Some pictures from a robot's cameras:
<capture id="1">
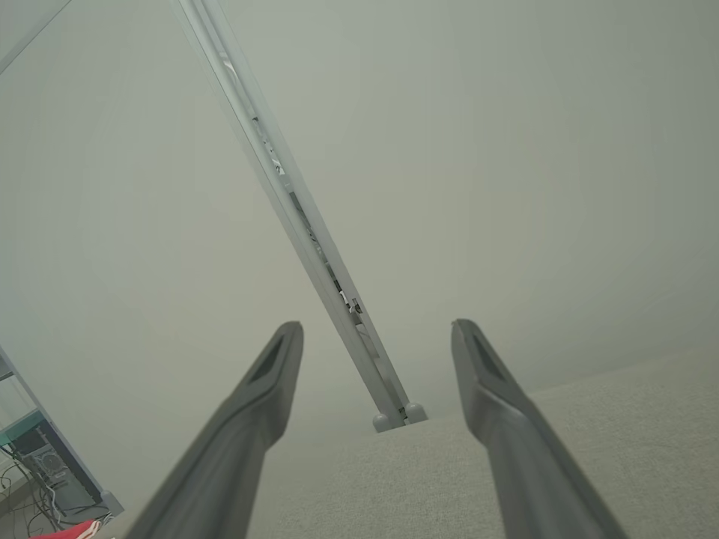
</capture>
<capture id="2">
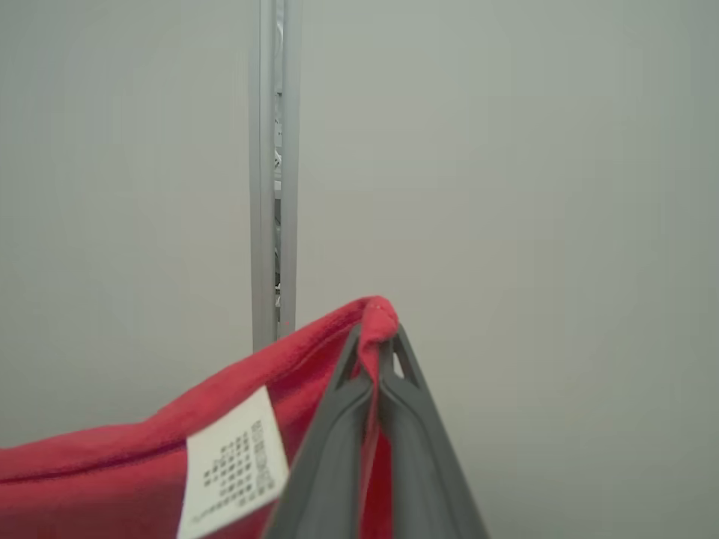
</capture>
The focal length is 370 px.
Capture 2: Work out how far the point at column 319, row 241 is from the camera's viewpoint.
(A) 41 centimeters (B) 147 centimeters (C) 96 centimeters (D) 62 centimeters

(D) 62 centimeters

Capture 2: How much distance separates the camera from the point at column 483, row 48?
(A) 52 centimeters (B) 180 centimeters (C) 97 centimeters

(A) 52 centimeters

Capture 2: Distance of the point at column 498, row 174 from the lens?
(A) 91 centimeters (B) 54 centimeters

(B) 54 centimeters

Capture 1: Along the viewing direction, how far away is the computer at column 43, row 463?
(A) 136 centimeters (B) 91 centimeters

(A) 136 centimeters

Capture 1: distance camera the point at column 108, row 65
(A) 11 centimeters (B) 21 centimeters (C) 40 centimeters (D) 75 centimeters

(D) 75 centimeters

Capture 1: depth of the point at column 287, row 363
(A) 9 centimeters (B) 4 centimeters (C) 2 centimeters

(A) 9 centimeters

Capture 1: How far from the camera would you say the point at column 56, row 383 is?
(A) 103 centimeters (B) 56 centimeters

(A) 103 centimeters

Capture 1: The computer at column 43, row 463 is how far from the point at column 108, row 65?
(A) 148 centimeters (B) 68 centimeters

(A) 148 centimeters

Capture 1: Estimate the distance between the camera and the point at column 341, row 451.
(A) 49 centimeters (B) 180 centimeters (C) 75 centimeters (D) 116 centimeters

(A) 49 centimeters

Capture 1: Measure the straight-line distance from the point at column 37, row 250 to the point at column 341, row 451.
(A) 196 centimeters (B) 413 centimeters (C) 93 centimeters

(C) 93 centimeters

